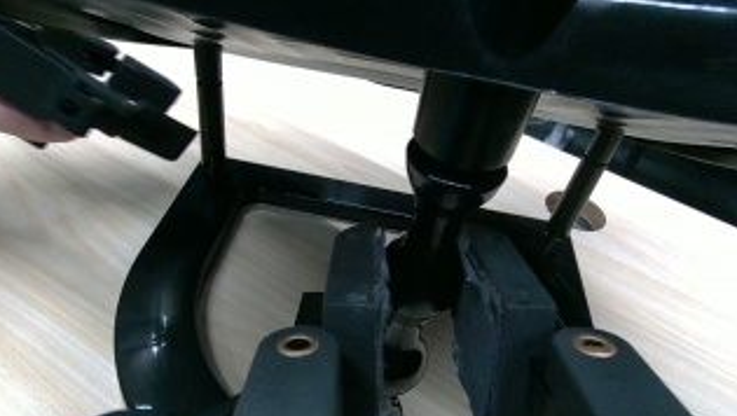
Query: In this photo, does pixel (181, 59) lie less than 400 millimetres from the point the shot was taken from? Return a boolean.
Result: False
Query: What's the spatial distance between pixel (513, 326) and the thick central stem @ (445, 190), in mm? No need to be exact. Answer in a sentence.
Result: It comes to 24 millimetres.
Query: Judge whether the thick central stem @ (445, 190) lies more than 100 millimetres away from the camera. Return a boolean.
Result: False
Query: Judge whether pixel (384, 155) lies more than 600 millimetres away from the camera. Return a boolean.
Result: False
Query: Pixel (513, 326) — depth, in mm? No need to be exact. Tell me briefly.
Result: Approximately 76 millimetres.
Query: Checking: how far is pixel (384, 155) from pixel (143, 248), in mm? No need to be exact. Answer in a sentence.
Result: The distance is about 207 millimetres.
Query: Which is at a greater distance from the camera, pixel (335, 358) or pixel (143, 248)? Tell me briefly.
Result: Pixel (143, 248), I'd say.
